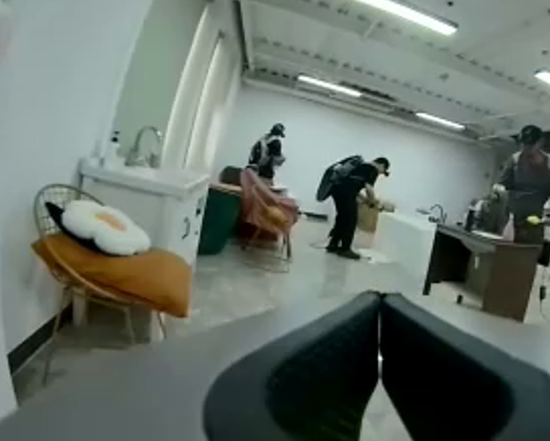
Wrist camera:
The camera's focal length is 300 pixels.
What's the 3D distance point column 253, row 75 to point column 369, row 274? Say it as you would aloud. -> Three hundred thirty-three centimetres.
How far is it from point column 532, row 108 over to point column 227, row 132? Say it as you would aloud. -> Four hundred ninety-three centimetres.
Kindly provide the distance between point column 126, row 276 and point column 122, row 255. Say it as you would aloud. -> Ten centimetres.
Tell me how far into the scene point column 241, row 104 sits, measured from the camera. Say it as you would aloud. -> Four hundred fifty-eight centimetres.
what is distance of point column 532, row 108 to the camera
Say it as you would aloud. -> Three hundred forty centimetres.
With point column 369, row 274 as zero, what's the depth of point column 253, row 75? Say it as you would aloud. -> One hundred thirteen centimetres.
